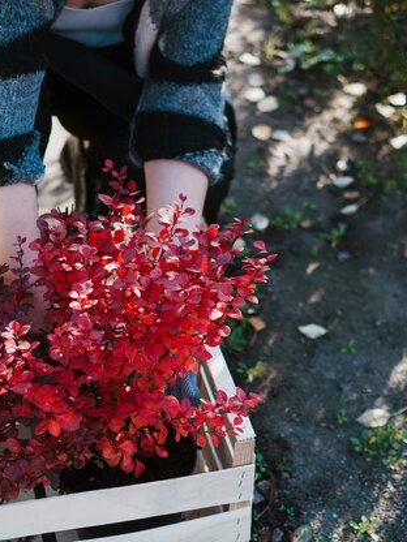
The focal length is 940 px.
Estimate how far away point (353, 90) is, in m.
3.641
